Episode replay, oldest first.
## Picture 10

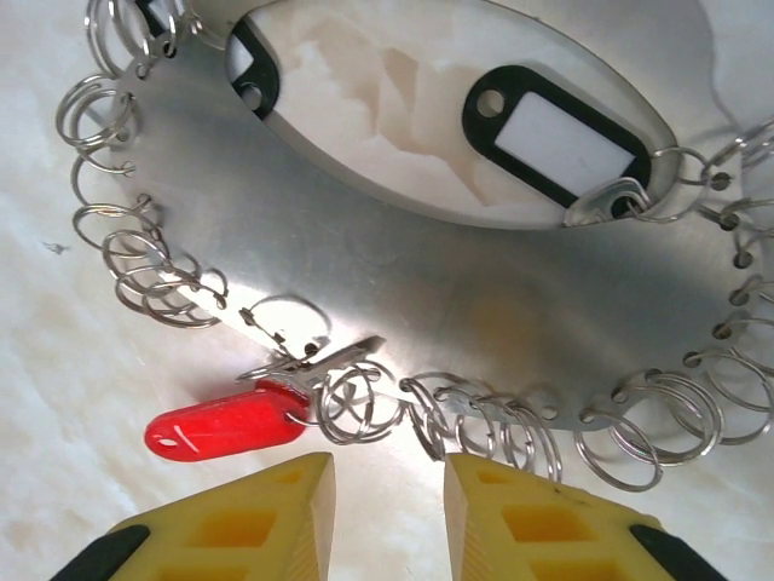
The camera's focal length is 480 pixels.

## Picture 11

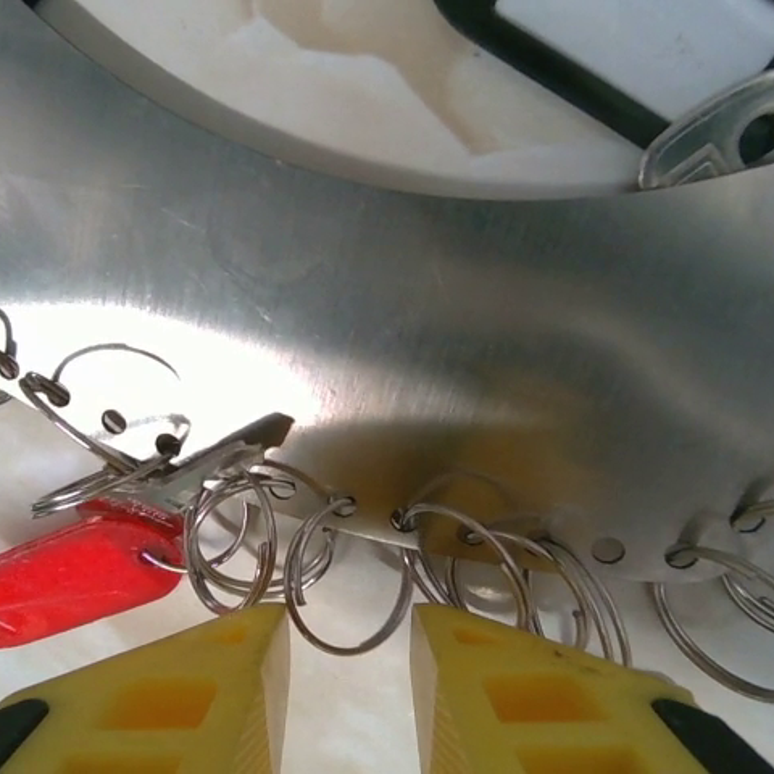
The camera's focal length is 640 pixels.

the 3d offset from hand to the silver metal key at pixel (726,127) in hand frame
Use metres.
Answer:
Move the gripper 0.044 metres to the right, 0.068 metres up and 0.011 metres forward.
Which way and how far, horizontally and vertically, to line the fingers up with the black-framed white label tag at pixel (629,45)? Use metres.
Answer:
Jog 0.032 metres to the right and 0.077 metres up.
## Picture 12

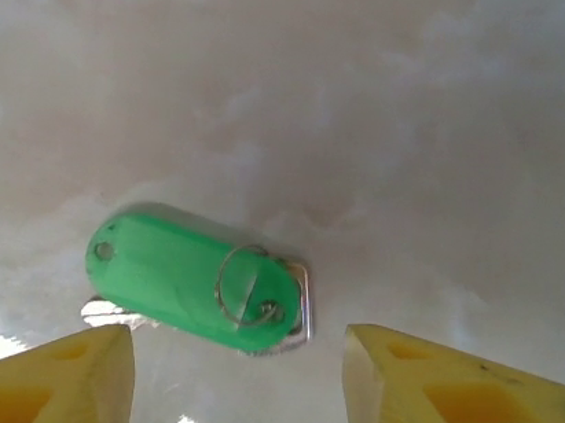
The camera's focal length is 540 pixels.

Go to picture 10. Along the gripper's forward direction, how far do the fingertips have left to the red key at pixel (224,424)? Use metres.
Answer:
It's 0.042 metres.
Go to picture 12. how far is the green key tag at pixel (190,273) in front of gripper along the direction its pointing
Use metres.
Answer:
Approximately 0.026 metres.
